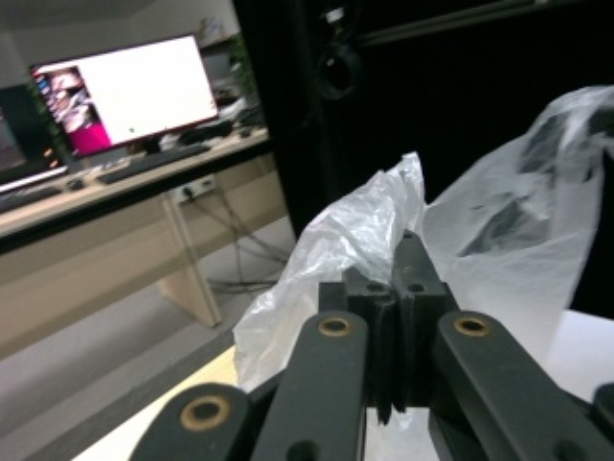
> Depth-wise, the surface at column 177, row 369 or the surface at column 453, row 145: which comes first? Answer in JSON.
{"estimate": "surface at column 453, row 145"}
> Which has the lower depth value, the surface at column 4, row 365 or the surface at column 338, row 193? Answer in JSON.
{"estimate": "surface at column 338, row 193"}
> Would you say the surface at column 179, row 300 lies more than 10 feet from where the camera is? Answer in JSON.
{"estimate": false}
